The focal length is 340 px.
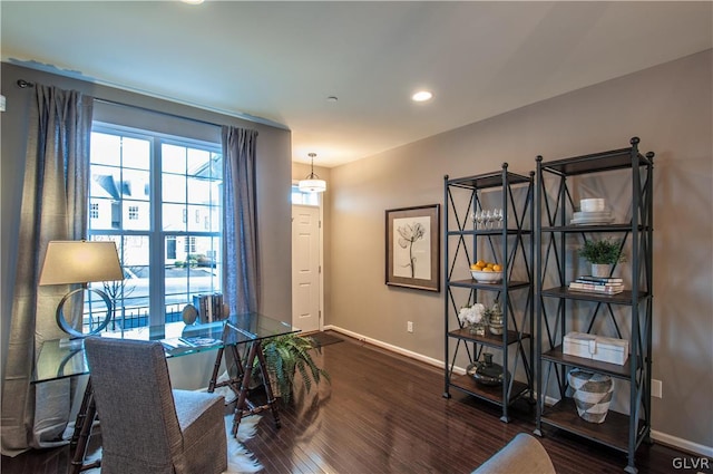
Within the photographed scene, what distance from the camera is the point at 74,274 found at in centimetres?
222

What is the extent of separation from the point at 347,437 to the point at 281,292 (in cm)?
164

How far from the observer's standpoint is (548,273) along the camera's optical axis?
2961 millimetres

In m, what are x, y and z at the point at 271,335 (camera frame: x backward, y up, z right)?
(-2.61, -0.75, -0.65)

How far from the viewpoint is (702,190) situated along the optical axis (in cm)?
224

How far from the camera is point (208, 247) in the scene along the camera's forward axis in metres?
3.36

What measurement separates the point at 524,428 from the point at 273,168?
3241 millimetres

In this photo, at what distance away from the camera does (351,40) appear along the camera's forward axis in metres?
2.11

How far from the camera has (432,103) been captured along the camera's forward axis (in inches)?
119

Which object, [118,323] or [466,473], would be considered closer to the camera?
[466,473]

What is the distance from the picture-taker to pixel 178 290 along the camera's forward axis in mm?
3154

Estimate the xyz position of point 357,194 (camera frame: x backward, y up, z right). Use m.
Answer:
(-5.06, 0.63, 0.01)

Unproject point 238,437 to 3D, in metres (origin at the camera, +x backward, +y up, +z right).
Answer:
(-2.44, -1.44, -0.84)

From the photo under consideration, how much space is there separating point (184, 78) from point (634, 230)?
332cm

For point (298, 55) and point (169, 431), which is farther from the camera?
point (298, 55)

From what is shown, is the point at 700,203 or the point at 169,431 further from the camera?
the point at 700,203

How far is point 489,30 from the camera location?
1997mm

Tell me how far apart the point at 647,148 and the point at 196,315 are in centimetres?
369

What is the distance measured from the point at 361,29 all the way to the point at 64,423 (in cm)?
333

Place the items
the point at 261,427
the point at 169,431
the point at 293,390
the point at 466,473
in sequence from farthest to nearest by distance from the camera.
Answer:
the point at 293,390 → the point at 261,427 → the point at 466,473 → the point at 169,431

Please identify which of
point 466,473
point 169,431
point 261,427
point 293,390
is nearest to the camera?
point 169,431

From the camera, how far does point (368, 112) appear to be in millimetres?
3248

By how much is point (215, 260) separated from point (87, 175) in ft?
4.08
